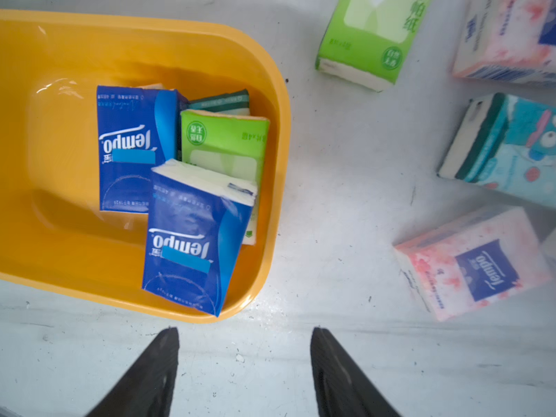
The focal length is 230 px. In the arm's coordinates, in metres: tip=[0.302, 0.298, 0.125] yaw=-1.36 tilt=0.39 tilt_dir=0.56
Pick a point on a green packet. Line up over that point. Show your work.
Green packet: at (227, 144)
Where the gripper would land: (258, 289)
Offset right in the image ≈ -0.019 m
Offset up in the image ≈ 0.081 m
Image right, in the arm's axes = (cos(yaw), sin(yaw)) = (cos(-1.36), sin(-1.36)) = (0.209, -0.978)
Image up, in the arm's axes = (-sin(yaw), cos(yaw)) = (0.978, 0.209)
Move = offset right × image right + offset up × image up = -0.019 × (0.209, -0.978) + 0.081 × (0.978, 0.209) = (0.075, 0.036) m
Goal = tip + move = (0.302, 0.298) + (0.075, 0.036) = (0.377, 0.334) m
Distance to move = √(0.075² + 0.036²) = 0.083 m
Already lined up (within 0.02 m)? 0.083 ≥ 0.02, so no
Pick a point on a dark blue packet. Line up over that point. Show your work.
Dark blue packet: at (190, 245)
Where the gripper would land: (258, 289)
Offset right in the image ≈ -0.035 m
Offset up in the image ≈ 0.029 m
Image right, in the arm's axes = (cos(yaw), sin(yaw)) = (cos(-1.36), sin(-1.36)) = (0.209, -0.978)
Image up, in the arm's axes = (-sin(yaw), cos(yaw)) = (0.978, 0.209)
Move = offset right × image right + offset up × image up = -0.035 × (0.209, -0.978) + 0.029 × (0.978, 0.209) = (0.021, 0.040) m
Goal = tip + move = (0.302, 0.298) + (0.021, 0.040) = (0.323, 0.338) m
Distance to move = √(0.021² + 0.040²) = 0.045 m
Already lined up (within 0.02 m)? 0.045 ≥ 0.02, so no
